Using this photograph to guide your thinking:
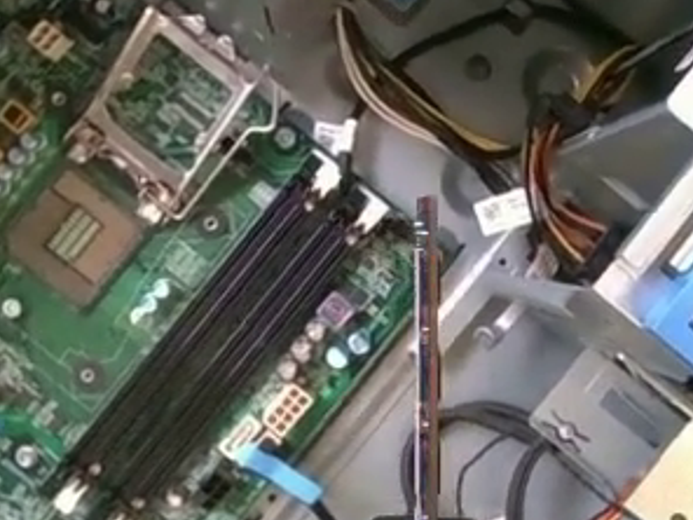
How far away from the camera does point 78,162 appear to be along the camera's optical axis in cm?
35.3

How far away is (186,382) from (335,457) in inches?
2.70

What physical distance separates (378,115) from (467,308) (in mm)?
83

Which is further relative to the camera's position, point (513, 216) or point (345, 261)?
point (345, 261)

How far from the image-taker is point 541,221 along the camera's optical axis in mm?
331

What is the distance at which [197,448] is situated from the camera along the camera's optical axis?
355 mm

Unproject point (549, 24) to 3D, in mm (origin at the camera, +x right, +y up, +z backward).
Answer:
(81, 94, -369)

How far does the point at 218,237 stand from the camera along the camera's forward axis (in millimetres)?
356

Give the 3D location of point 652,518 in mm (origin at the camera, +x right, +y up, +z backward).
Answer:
(72, -61, -215)

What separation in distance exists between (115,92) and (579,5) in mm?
182

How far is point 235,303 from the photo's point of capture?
13.82 inches

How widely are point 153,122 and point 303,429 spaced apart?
0.13 m

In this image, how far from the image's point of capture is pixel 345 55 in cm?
34.7

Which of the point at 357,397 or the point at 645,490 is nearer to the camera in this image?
the point at 645,490

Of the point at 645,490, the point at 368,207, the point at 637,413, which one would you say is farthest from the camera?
the point at 368,207

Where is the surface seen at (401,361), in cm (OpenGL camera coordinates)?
(2.2, -4.0, -36.8)

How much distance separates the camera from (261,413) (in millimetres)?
354

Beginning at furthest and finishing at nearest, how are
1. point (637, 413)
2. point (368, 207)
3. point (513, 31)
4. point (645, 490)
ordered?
point (513, 31)
point (368, 207)
point (637, 413)
point (645, 490)

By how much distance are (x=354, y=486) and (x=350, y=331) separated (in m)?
0.07

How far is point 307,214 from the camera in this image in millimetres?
351

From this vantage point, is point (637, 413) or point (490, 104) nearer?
point (637, 413)

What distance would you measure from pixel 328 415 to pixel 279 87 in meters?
0.13

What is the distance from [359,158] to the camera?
364mm
